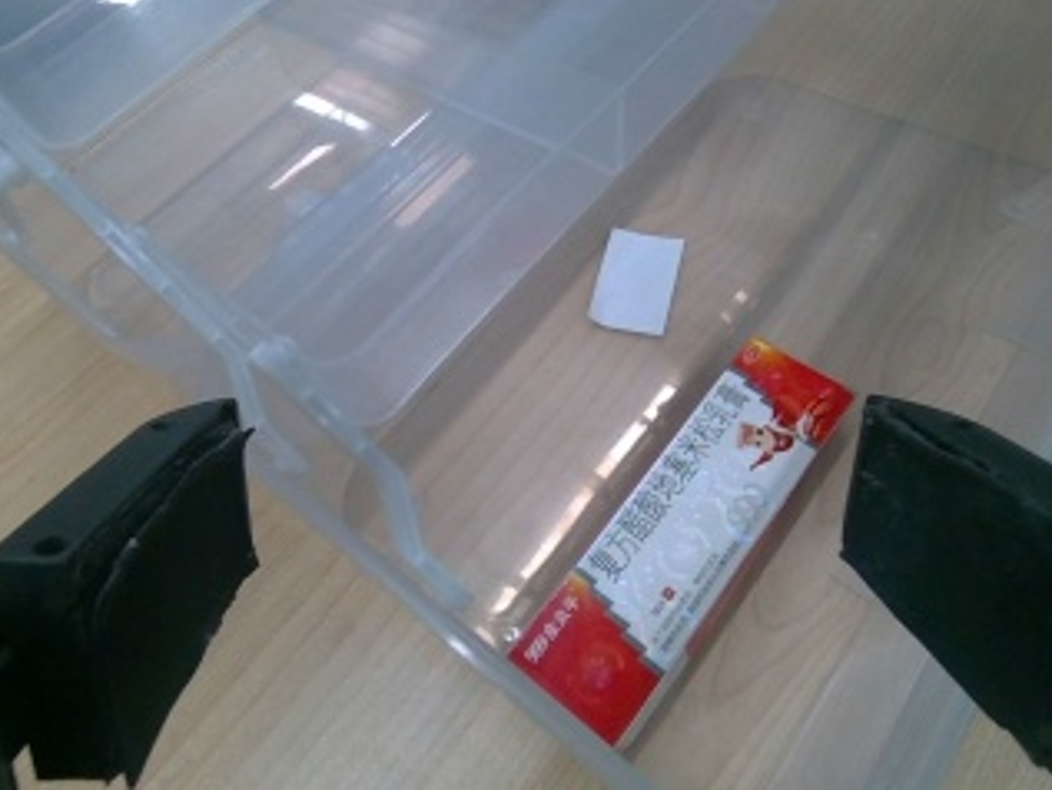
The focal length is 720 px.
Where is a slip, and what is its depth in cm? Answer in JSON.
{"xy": [638, 280], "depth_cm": 30.2}
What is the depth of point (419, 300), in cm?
31.8
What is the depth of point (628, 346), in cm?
29.0
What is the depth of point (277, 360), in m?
0.308
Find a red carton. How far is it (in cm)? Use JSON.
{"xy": [685, 542], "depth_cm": 22.0}
